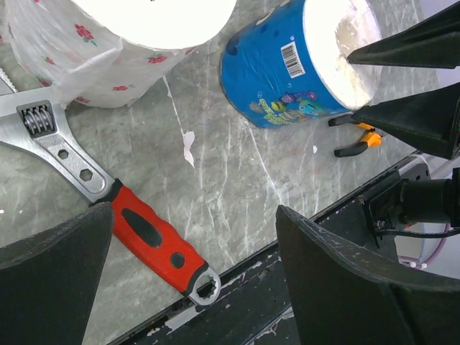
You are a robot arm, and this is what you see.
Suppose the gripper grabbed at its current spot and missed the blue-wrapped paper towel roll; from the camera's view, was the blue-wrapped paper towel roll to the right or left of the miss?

Right

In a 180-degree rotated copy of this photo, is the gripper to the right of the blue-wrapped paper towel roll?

Yes

